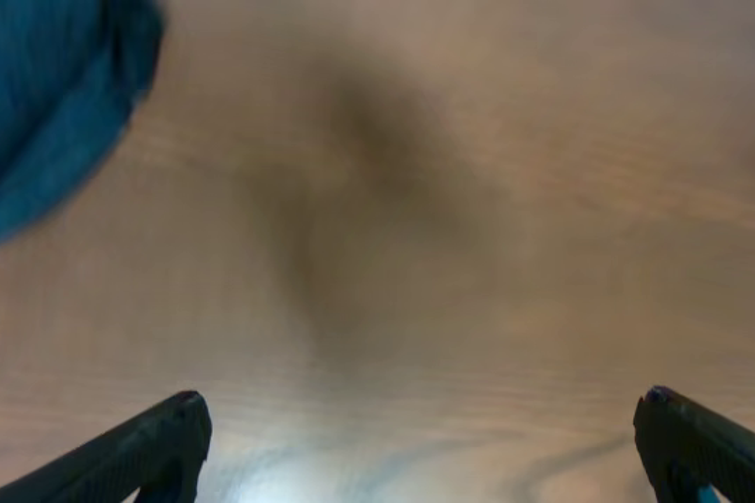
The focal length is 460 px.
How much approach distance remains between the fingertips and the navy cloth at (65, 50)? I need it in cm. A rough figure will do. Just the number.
21

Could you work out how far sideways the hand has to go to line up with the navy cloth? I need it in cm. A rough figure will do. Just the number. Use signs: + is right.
-20

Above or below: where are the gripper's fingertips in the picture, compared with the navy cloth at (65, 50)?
below

